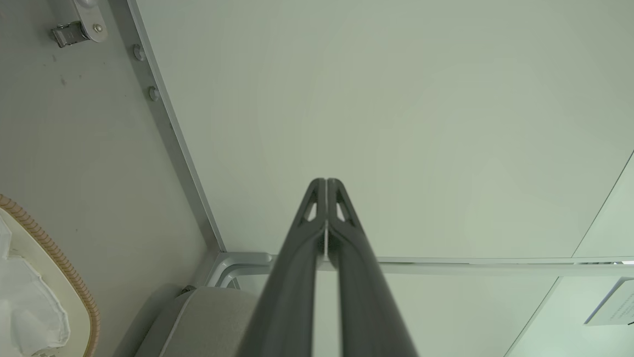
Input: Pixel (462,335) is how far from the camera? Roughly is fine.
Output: About 42 in
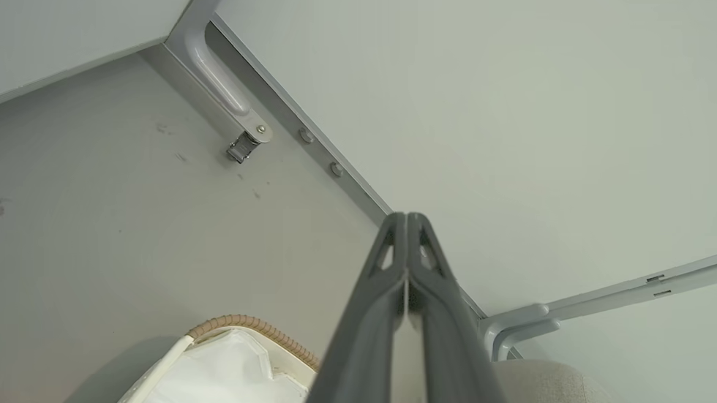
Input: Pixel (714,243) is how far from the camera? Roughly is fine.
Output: About 24 in
